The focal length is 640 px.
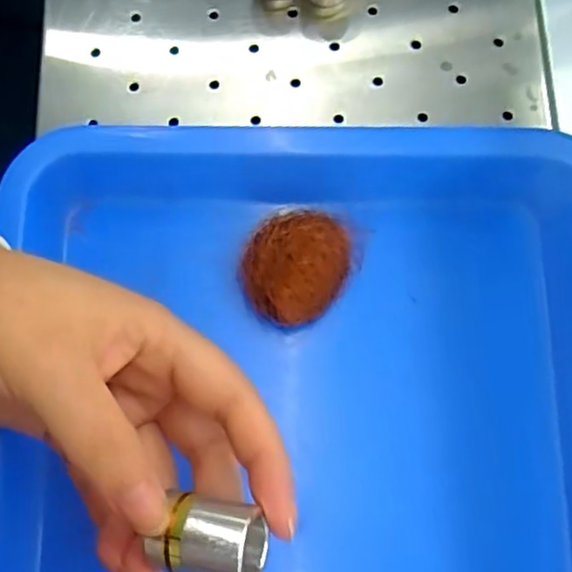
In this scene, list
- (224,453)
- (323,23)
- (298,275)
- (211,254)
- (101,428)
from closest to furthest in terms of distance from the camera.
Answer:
(101,428)
(224,453)
(298,275)
(211,254)
(323,23)

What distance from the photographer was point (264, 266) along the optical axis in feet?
0.892

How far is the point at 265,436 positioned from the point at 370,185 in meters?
0.141

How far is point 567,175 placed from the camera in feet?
0.912

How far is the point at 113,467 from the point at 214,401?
39 mm

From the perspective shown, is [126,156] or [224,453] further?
[126,156]

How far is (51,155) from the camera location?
26.1 centimetres

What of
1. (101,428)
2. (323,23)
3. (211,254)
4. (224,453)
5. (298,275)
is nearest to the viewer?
(101,428)

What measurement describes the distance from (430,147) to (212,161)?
0.091 meters

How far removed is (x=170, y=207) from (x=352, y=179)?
81 mm

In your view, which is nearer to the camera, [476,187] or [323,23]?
[476,187]

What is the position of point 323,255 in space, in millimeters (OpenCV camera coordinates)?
(14, -12, 268)

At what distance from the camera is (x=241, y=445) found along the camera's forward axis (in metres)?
0.186

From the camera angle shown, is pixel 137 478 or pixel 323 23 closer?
pixel 137 478

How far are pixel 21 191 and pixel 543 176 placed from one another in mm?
217

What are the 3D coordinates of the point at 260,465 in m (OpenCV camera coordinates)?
(-0.008, 0.052, 0.183)

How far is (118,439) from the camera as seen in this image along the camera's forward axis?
0.543 feet

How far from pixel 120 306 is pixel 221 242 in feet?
0.354

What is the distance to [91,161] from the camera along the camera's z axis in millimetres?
266

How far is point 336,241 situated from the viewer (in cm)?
27.3

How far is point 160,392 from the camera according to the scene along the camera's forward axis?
20.4 centimetres

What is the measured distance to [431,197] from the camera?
29.2 cm

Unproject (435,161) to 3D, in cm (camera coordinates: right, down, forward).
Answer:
(6.1, -5.2, 28.3)
